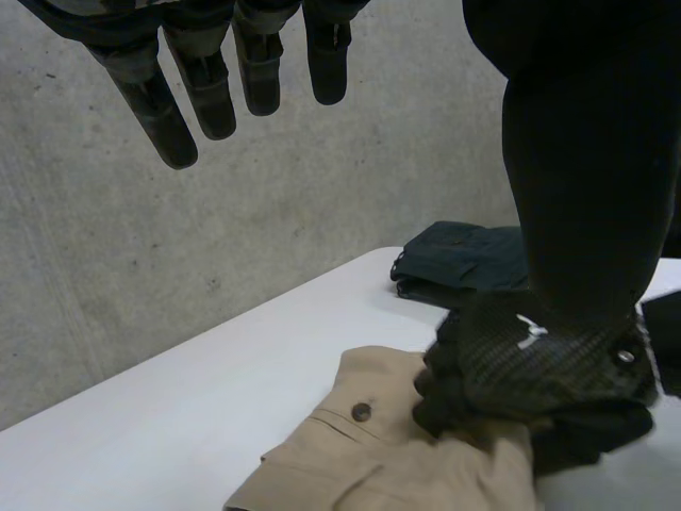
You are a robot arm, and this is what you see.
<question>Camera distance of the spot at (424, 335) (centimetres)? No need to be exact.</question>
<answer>54 cm</answer>
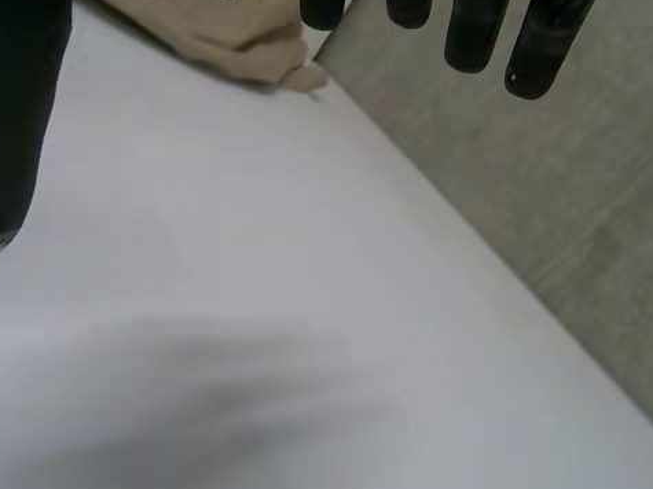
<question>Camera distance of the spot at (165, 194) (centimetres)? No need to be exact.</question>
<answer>36 cm</answer>
